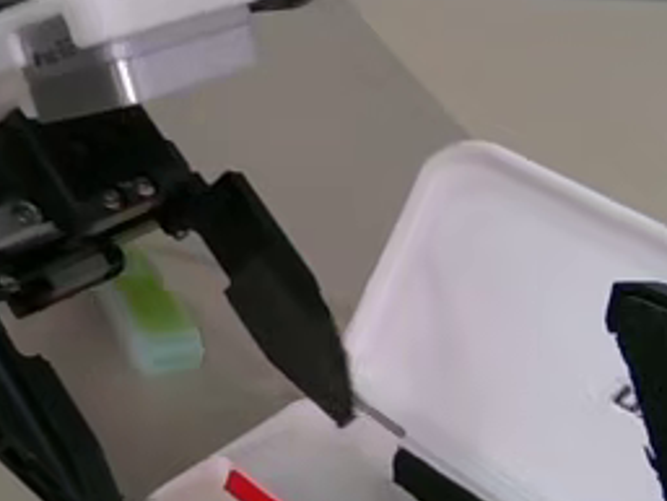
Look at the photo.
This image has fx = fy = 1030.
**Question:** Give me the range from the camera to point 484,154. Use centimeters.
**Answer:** 29.4 cm

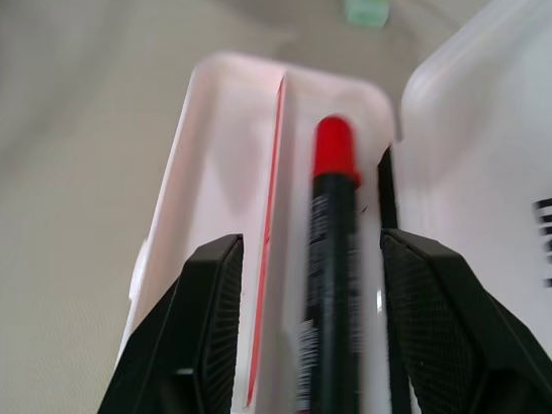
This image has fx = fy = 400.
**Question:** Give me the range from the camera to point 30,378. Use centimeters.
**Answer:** 13.2 cm

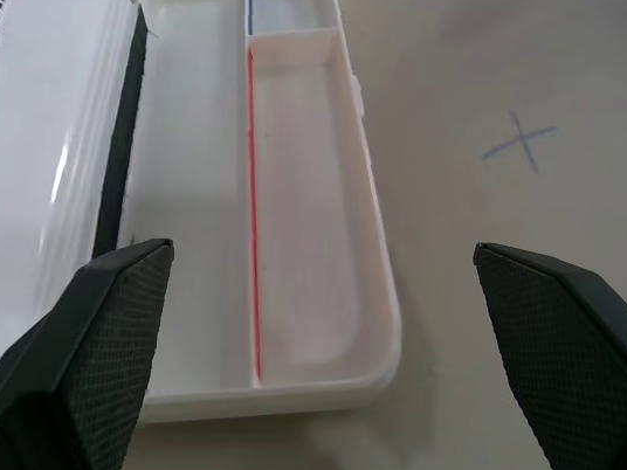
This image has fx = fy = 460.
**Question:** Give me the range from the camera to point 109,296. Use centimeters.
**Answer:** 6.7 cm

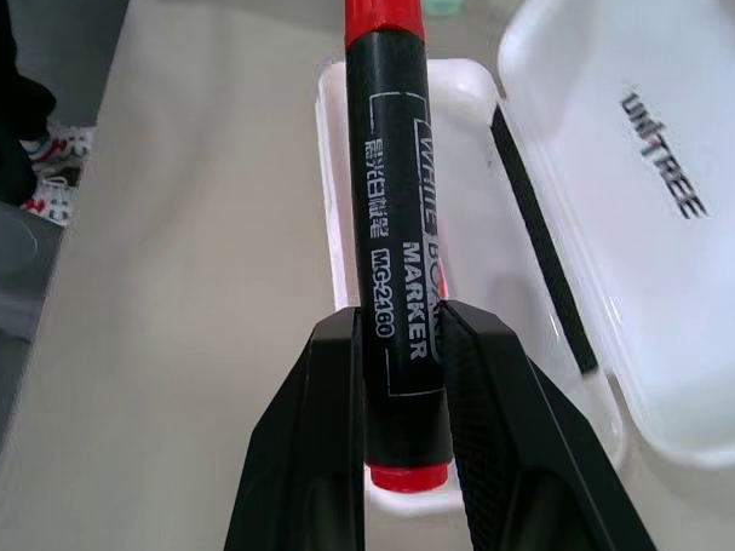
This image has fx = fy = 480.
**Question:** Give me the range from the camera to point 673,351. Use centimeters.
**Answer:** 14.7 cm

